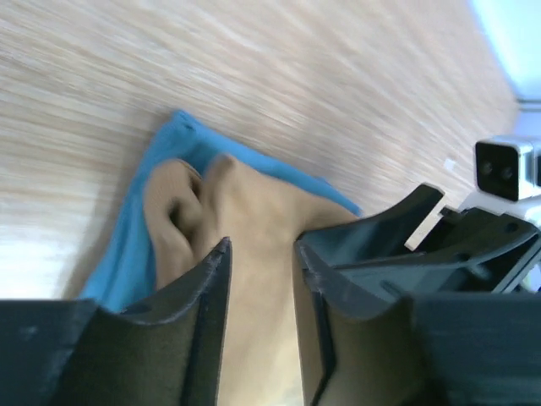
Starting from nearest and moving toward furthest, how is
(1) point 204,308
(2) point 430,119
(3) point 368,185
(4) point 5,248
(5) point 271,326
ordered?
(1) point 204,308, (4) point 5,248, (5) point 271,326, (3) point 368,185, (2) point 430,119

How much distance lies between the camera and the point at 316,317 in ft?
0.250

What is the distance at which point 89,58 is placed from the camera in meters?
0.169

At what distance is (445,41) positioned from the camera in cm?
42.0

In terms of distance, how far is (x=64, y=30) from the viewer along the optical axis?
0.525 feet

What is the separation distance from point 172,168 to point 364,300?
13.4 centimetres

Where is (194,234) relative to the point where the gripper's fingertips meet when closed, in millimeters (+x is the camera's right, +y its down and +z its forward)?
(-38, -2, 32)

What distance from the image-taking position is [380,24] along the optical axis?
12.73 inches

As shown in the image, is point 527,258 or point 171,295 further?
point 527,258

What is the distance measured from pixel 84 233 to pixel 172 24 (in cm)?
13.2

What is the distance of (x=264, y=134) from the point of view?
258mm

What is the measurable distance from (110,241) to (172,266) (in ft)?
0.175

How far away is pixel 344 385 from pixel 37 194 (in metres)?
0.175

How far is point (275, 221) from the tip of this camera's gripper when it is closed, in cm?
7.4

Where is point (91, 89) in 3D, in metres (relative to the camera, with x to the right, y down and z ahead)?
(-0.095, -0.061, 0.173)

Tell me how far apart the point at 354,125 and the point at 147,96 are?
211 mm

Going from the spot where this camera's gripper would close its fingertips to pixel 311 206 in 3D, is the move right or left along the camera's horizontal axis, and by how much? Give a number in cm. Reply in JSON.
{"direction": "right", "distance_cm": 3.3}

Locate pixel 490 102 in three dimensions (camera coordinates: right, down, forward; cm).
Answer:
(39.2, -18.2, 58.6)

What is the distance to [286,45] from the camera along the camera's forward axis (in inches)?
9.97

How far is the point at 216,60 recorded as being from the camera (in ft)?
0.714

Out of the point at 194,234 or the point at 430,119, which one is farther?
the point at 430,119

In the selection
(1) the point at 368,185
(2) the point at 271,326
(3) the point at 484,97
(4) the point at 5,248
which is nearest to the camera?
(4) the point at 5,248

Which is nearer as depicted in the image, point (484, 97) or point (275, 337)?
point (275, 337)

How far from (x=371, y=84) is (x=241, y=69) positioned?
0.164 m

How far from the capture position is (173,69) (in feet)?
0.656

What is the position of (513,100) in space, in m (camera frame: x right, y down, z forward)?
(0.498, -0.215, 0.674)

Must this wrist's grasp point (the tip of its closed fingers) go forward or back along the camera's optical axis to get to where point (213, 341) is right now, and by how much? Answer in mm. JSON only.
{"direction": "back", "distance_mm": 60}
